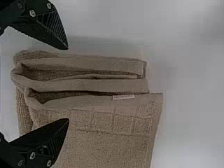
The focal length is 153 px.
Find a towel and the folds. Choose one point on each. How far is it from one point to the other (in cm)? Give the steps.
Towel: pixel (116, 148), depth ≈ 22.5 cm
Folds: pixel (91, 84), depth ≈ 19.4 cm
Difference in the image plane ≈ 10.0 cm
Depth difference = 22.5 - 19.4 = 3.1 cm
Total distance = sqrt(difference in the image plane^2 + depth difference^2) = sqrt(10.0^2 + 3.1^2) = 10.5 cm
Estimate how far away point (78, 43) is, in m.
0.22
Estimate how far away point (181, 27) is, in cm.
23.2
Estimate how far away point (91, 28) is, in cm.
22.1
